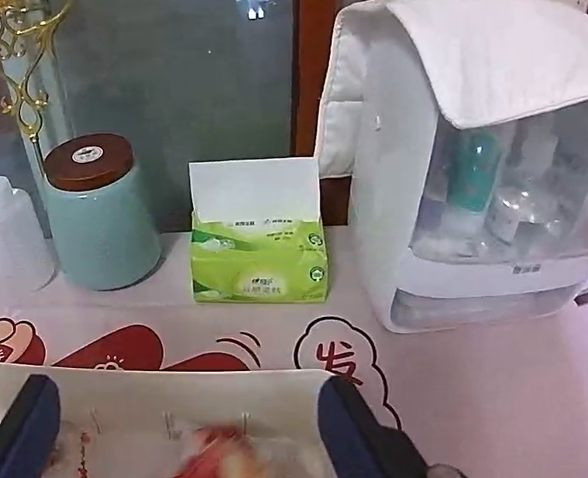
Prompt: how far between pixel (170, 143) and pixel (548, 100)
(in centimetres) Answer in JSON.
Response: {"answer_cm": 38.7}

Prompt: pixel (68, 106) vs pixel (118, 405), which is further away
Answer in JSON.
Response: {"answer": "pixel (68, 106)"}

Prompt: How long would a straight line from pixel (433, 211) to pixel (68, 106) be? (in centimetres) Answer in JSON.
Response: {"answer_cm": 37.7}

